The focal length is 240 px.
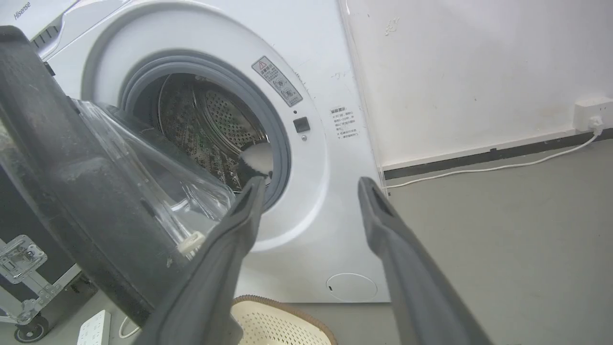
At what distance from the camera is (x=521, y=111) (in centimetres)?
73.8

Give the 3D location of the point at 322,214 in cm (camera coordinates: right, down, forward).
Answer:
(3.2, 8.0, 42.4)

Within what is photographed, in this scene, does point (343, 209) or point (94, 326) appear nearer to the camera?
point (343, 209)

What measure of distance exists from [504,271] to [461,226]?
0.531 feet

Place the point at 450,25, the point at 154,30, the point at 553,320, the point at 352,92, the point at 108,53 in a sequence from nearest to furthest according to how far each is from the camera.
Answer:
the point at 352,92 < the point at 154,30 < the point at 108,53 < the point at 553,320 < the point at 450,25

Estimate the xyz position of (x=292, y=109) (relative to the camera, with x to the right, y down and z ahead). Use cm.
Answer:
(-1.7, -9.3, 35.3)

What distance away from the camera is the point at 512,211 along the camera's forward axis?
2.103ft

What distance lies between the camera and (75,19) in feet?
1.105

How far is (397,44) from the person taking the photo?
2.350 ft

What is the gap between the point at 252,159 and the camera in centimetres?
66.7

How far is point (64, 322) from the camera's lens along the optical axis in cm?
87.7

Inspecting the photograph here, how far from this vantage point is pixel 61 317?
91.4cm

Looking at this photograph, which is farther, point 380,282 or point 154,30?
point 380,282

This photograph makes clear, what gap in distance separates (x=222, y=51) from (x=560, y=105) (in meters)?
1.015

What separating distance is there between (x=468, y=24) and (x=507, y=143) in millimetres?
423

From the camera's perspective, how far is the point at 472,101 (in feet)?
2.471

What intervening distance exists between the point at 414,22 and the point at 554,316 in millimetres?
779

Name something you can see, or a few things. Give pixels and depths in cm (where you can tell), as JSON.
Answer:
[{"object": "machine", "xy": [326, 192], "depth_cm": 39.5}, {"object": "door", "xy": [58, 167]}]
